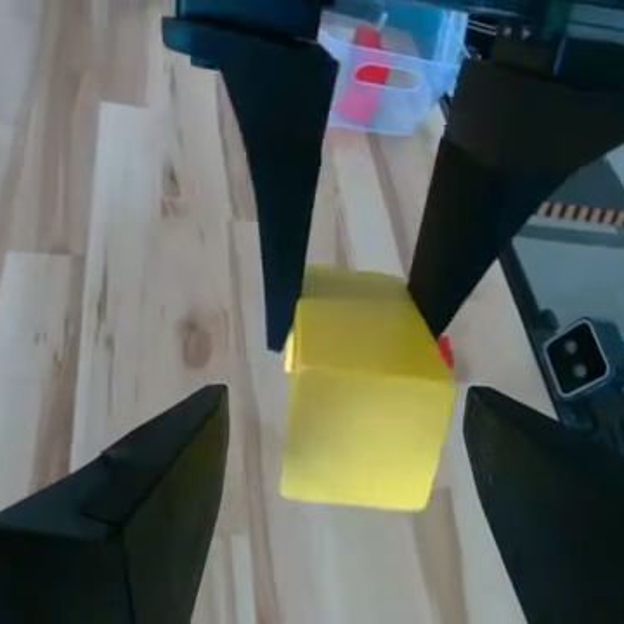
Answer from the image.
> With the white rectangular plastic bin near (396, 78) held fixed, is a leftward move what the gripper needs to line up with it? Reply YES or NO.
NO
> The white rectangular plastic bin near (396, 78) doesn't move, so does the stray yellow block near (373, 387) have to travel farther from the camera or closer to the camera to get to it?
farther
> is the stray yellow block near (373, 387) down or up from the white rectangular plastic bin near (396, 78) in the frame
down
